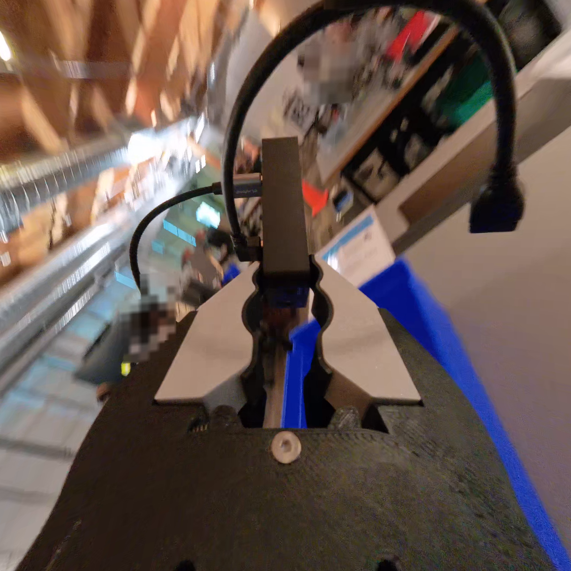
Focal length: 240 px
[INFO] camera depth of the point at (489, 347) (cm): 25.0
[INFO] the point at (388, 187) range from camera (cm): 225.7
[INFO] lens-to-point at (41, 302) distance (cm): 392.4
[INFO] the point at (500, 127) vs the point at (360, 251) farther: point at (360, 251)
